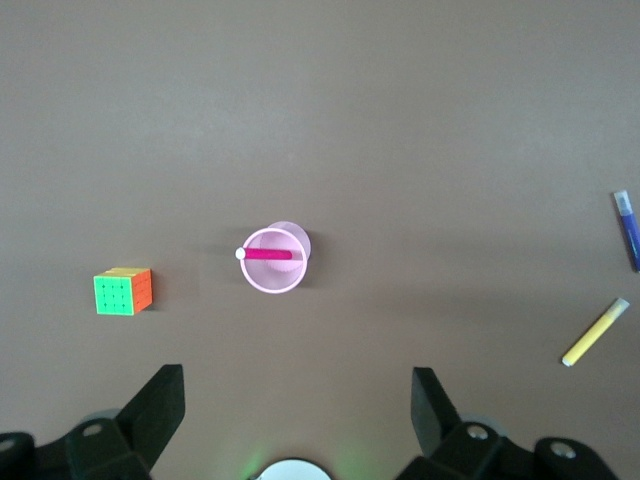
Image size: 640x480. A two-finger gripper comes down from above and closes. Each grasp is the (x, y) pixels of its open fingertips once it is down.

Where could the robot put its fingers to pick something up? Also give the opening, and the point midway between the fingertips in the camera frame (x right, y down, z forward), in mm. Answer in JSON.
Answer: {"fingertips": [[134, 266], [144, 312]], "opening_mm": 77, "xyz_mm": [-294, 73, 619]}

